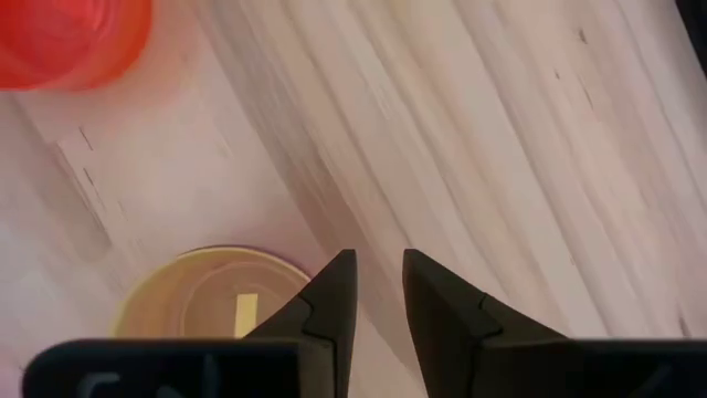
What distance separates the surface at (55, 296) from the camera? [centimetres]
Depth: 22 centimetres.
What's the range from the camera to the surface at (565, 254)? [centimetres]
Its depth is about 24 centimetres.
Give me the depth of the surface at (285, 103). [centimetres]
I'd say 22 centimetres.
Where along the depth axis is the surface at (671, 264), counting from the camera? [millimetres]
Its depth is about 255 millimetres.
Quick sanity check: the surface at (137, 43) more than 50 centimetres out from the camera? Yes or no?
No.
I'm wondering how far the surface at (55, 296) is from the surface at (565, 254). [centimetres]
Somewhere around 33 centimetres.
